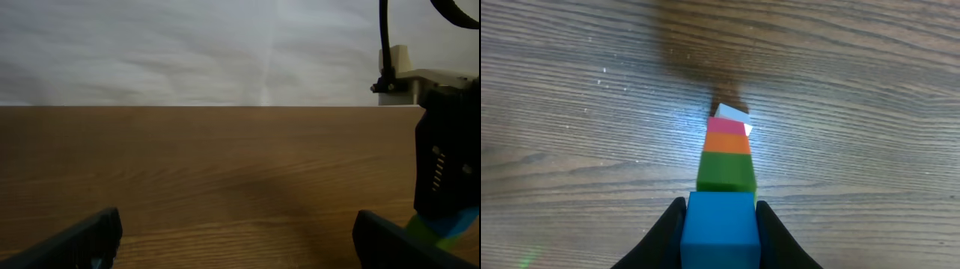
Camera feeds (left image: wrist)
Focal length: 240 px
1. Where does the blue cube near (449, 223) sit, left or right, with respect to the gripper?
Right.
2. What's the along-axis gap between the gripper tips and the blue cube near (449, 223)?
Approximately 9.1 centimetres.
